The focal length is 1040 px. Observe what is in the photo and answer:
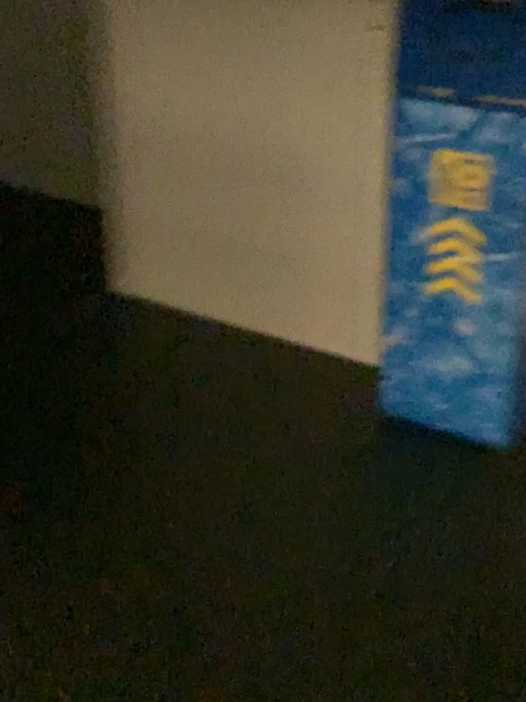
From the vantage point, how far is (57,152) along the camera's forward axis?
4.11m

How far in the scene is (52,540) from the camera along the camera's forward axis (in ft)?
7.47

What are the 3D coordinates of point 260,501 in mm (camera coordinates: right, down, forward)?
(-4, 338, 2392)

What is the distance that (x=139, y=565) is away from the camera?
2199 millimetres

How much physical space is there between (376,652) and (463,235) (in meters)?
0.95

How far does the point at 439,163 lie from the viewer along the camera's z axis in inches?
92.0

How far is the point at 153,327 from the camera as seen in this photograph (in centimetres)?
317

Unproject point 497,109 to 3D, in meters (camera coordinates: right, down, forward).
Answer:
(0.51, -0.53, 2.22)

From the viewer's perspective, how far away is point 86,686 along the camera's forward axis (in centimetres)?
191

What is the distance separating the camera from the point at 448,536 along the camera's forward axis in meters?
2.28

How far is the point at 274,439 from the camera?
2627mm

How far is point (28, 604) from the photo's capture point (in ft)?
6.90

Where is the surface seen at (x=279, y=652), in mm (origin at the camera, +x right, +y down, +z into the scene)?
(33, 551, 1974)

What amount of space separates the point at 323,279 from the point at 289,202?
24cm
